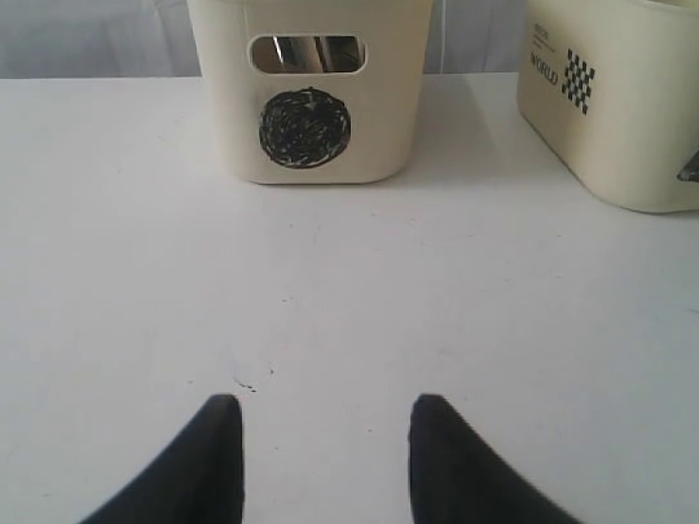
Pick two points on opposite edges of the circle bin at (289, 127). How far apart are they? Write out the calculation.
Real span ≈ 15.3 cm
Edge pixels: (206, 86), (420, 86)
Span in the image = 420 - 206 = 214 px
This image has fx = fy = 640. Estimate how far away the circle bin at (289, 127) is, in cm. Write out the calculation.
Depth = focal length × real span / span in the image = 640 × 15.3 / 214 = 45.8 cm
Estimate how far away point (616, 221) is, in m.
0.45
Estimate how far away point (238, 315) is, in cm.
37.9
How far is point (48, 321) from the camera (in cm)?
37.7
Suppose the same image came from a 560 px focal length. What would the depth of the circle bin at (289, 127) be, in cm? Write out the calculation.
Depth = focal length × real span / span in the image = 560 × 15.3 / 214 = 40.0 cm
